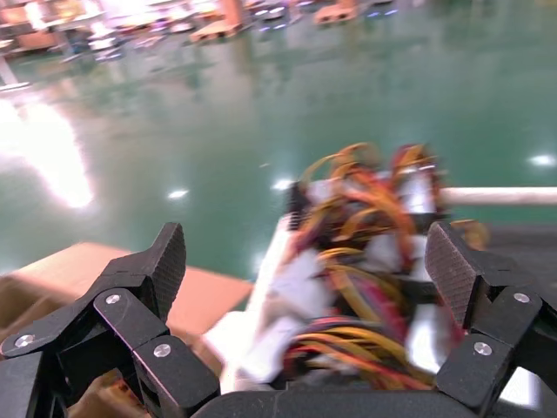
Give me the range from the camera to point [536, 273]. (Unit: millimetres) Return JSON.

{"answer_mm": 522}

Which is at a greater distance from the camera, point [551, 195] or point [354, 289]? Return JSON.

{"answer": "point [551, 195]"}

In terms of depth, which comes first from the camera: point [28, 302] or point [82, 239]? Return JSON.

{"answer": "point [28, 302]"}

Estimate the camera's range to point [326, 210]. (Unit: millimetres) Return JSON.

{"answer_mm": 415}

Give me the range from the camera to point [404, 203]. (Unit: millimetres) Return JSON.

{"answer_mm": 447}

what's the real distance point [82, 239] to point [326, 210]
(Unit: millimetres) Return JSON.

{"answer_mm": 2130}

